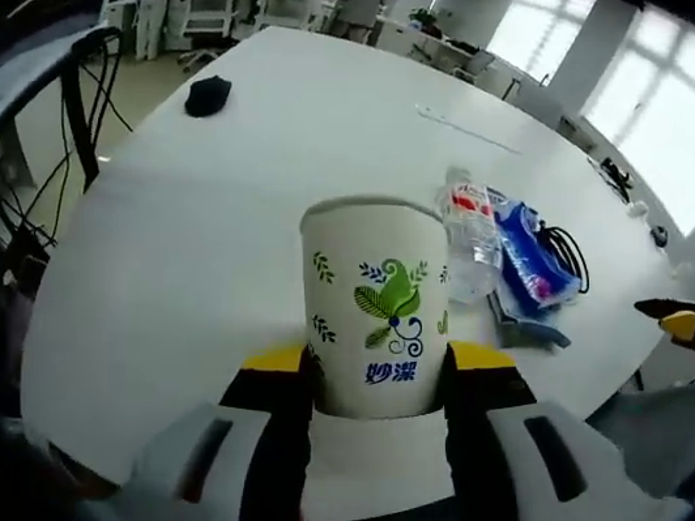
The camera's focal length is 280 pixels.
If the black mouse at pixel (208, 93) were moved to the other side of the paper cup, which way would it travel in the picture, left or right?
right
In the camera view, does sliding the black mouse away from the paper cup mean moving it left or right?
left
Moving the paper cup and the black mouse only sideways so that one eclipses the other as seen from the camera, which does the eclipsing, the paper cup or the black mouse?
the paper cup
